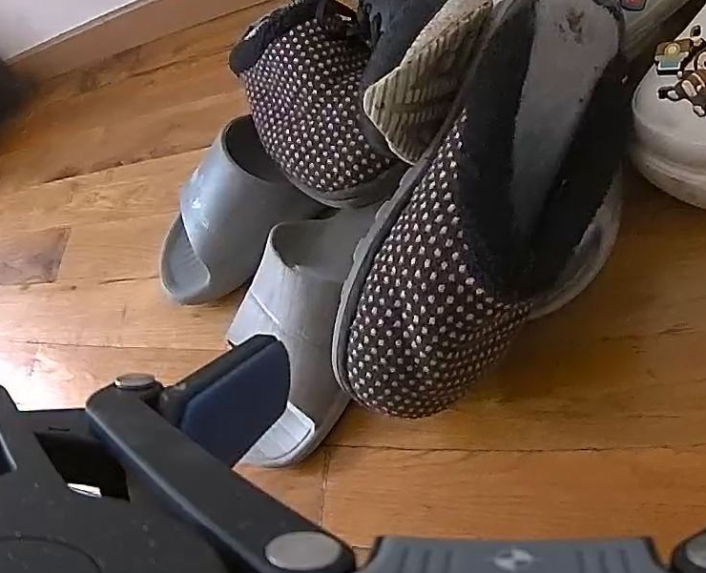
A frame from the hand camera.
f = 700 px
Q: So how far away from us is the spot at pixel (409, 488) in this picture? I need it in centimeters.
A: Looks like 44.3 cm.
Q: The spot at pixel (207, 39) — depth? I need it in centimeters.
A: Its depth is about 76.7 cm.
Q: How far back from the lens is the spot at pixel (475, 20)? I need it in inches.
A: The spot at pixel (475, 20) sits about 14.0 in away.
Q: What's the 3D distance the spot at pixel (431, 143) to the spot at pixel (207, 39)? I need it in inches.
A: Roughly 19.1 in.
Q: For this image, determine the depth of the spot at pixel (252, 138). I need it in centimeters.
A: 55.2 cm.
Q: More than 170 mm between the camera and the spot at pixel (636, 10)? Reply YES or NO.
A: YES
